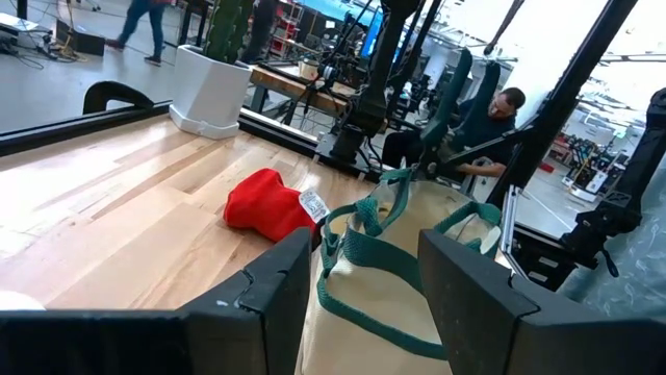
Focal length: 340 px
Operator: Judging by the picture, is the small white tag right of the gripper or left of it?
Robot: Left
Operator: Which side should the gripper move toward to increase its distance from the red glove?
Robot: Right
